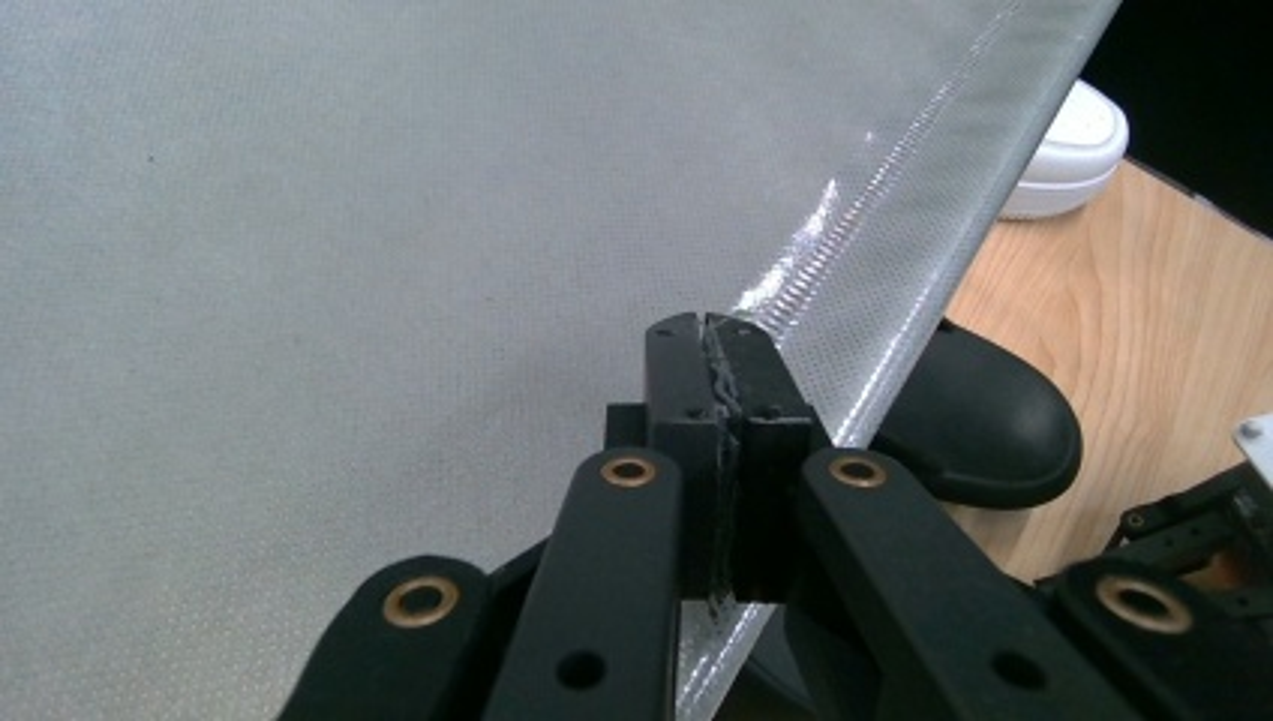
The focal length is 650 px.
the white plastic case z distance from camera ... 38.8cm.
